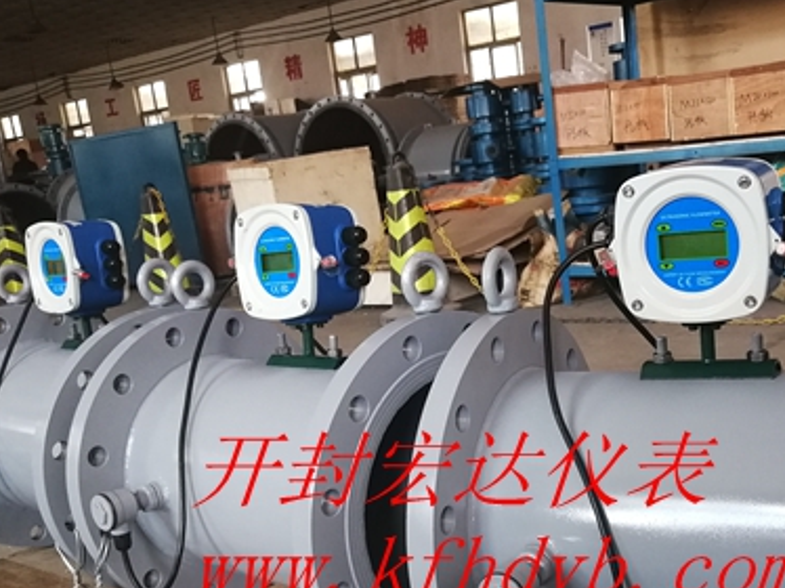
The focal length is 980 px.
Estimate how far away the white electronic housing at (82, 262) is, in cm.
160.0
